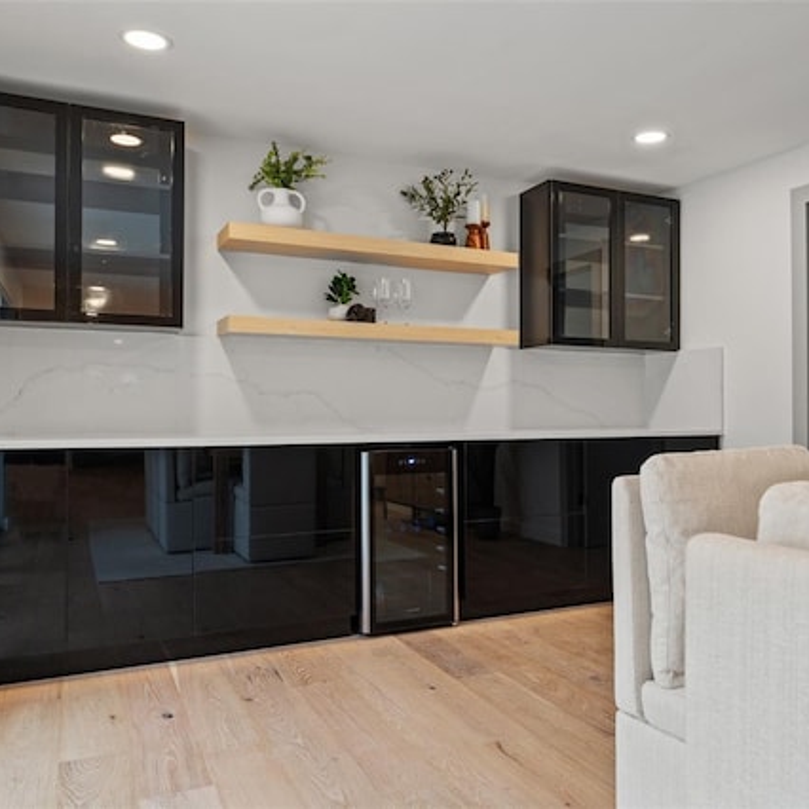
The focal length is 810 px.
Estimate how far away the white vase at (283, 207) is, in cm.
371.3
